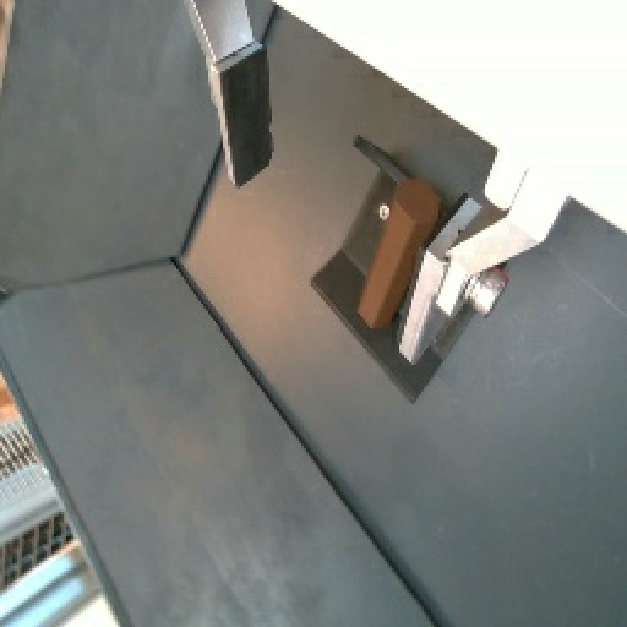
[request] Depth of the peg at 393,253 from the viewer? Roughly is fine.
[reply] Approx. 0.27 meters.
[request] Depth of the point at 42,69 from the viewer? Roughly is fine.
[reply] Approx. 0.38 meters.
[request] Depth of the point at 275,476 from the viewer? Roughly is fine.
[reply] Approx. 0.39 meters.
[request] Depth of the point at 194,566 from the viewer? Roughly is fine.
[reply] Approx. 0.36 meters.
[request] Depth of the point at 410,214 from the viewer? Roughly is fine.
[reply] Approx. 0.25 meters.
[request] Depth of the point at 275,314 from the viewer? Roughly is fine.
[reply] Approx. 0.41 meters.
